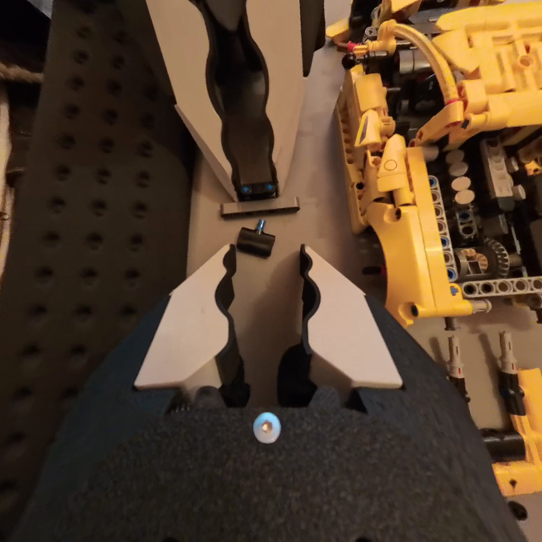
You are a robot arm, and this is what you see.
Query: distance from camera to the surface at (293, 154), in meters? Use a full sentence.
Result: Seen from the camera, the surface at (293, 154) lies at a depth of 0.170 meters.
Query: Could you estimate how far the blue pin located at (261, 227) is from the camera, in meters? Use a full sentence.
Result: The distance between the lens and the blue pin located at (261, 227) is 0.154 meters.
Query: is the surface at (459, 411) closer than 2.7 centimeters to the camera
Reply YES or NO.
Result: NO
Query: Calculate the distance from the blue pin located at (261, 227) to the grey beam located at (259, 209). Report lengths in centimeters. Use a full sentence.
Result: A string stretched from the blue pin located at (261, 227) to the grey beam located at (259, 209) would measure 1.3 centimeters.
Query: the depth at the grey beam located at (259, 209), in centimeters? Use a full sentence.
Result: Relative to the camera, the grey beam located at (259, 209) sits at a depth of 15.7 centimeters.
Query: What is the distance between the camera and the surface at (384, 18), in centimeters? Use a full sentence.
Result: The camera is separated from the surface at (384, 18) by 15.0 centimeters.
